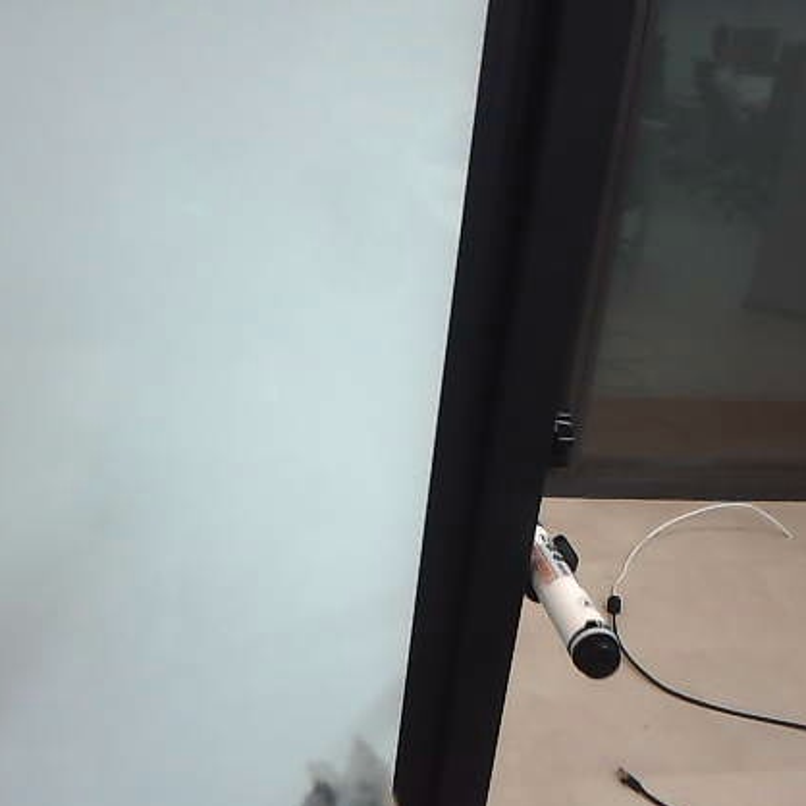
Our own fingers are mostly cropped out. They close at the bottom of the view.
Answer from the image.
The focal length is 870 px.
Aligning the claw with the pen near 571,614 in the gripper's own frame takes 5.3 centimetres to the right and 10.5 centimetres down.
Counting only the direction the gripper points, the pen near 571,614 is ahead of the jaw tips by 15.0 centimetres.
